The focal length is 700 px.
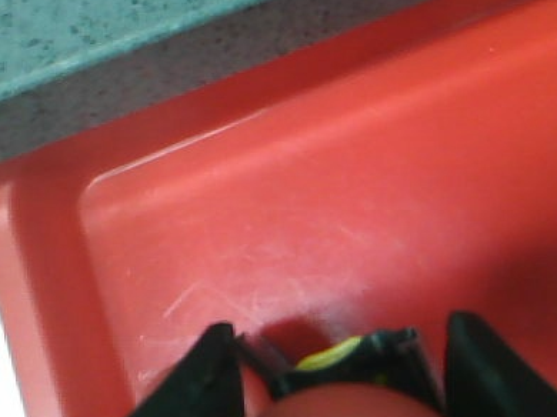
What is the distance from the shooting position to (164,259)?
0.882ft

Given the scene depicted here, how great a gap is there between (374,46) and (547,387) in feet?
0.58

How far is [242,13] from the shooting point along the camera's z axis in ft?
0.60

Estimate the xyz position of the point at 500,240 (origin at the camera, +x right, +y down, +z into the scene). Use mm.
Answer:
(79, 12, 247)

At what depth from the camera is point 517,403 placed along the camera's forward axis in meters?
0.08

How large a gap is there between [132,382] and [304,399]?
0.602 ft

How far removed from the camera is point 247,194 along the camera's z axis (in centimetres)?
26.6

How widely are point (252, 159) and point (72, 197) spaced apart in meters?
0.07

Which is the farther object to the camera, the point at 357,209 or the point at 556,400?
the point at 357,209

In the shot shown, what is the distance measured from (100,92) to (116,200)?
0.08 meters

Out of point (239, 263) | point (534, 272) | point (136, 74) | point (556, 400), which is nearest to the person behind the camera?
point (556, 400)

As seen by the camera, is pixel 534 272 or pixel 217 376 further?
pixel 534 272

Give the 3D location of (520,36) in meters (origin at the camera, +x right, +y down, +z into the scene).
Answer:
(0.091, -0.065, 0.256)

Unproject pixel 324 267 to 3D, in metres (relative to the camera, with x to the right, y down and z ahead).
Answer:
(0.017, 0.022, 0.256)

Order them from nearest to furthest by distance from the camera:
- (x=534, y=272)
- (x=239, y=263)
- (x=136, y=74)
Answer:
(x=136, y=74)
(x=534, y=272)
(x=239, y=263)

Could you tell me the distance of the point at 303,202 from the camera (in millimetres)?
262

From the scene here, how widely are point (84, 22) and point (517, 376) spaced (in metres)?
0.14

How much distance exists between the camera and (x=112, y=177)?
0.909 feet

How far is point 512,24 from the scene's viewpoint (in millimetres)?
255

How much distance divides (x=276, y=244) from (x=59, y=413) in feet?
0.29

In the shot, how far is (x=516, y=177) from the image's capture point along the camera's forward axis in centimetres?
25.0

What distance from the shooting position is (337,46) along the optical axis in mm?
235
